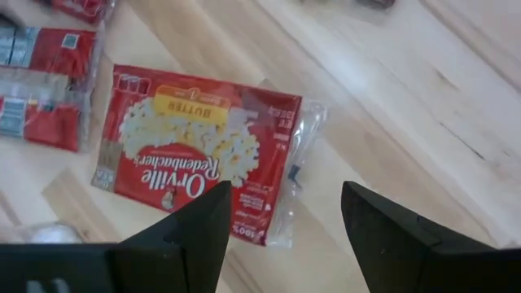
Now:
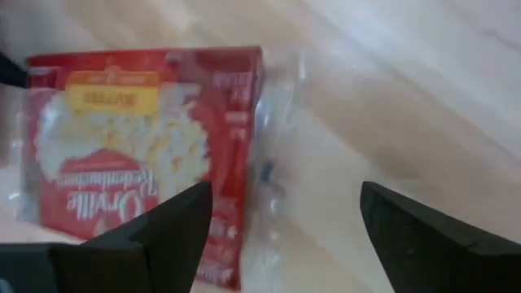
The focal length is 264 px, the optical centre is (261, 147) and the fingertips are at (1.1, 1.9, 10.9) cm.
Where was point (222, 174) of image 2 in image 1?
[266, 171]
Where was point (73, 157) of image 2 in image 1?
[152, 145]
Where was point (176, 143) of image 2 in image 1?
[237, 147]
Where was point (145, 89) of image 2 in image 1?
[218, 108]
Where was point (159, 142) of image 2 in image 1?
[224, 144]
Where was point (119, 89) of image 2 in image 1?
[198, 104]
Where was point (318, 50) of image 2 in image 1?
[336, 104]
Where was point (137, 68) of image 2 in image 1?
[213, 93]
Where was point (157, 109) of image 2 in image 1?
[226, 122]
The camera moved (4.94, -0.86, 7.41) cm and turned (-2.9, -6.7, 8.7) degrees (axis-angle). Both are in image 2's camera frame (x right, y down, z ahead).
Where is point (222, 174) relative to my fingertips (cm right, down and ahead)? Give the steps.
Same point in image 1: (266, 171)
Lens distortion: small
Without the rotation = (266, 171) rotated by (2.9, 6.7, -8.7) degrees = (300, 154)
Disparity in x = 300 − 222 = 78 px
Pixels from centre = 300 − 261 = 39 px
Depth = (focal length × move right − pixels from centre × move ahead) / disparity = (264 × 4.94 − 39 × 7.41) / 78 = (1304.16 − 288.99) / 78 = 1015.17 / 78 = 13.0 cm
Right of the camera = (x − centre x) × depth / focal length = (222 − 261) × 13.0 / 264 = -1.9 cm
Down from the camera = (y − centre y) × depth / focal length = (174 − 147) × 13.0 / 264 = 1.3 cm
Offset = (right, down, depth) − fingertips = (-1.9, 1.3, 13.0) − (1.1, 1.9, 10.9) = (-3.0, -0.6, 2.1) cm
Between the fingers? no
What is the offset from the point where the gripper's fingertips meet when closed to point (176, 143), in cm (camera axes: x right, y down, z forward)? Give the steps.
Same point in image 1: (237, 147)
Lens distortion: small
Without the rotation = (237, 147) rotated by (2.9, 6.7, -8.7) degrees = (267, 135)
Disparity in x = 267 − 176 = 91 px
Pixels from centre = 267 − 261 = 6 px
Depth = (focal length × move right − pixels from centre × move ahead) / disparity = (264 × 4.94 − 6 × 7.41) / 91 = (1304.16 − 44.46) / 91 = 1259.7 / 91 = 13.8 cm
Right of the camera = (x − centre x) × depth / focal length = (176 − 261) × 13.8 / 264 = -4.4 cm
Down from the camera = (y − centre y) × depth / focal length = (143 − 147) × 13.8 / 264 = -0.2 cm
Offset = (right, down, depth) − fingertips = (-4.4, -0.2, 13.8) − (1.1, 1.9, 10.9) = (-5.5, -2.1, 2.9) cm
Between the fingers? no
